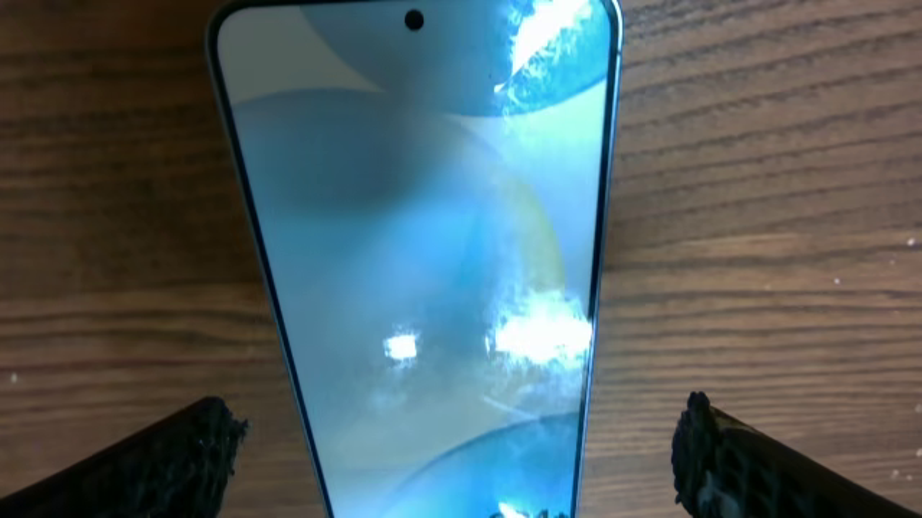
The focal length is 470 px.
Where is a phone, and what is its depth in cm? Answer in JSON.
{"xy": [418, 110], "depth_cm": 8.7}
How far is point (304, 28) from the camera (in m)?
0.080
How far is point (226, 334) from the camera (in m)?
0.118
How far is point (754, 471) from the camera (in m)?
0.074
